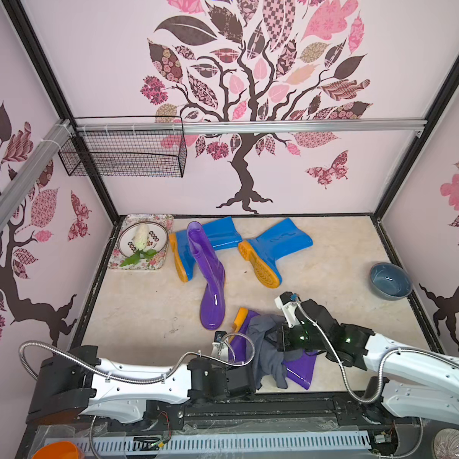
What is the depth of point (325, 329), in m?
0.606
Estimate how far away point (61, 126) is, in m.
0.856
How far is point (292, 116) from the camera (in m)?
0.945
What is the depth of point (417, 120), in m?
0.962
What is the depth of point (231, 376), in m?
0.591
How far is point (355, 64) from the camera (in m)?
0.816
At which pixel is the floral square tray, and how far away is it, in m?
(141, 242), 1.083 m
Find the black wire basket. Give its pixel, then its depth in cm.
(130, 143), 94.8 cm
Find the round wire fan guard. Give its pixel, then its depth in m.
(451, 443), 0.690 m
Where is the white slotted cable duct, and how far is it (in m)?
(105, 446), 0.708 m
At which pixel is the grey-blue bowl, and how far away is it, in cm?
(388, 281), 100.5 cm
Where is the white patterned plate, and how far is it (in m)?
(158, 238), 1.139 m
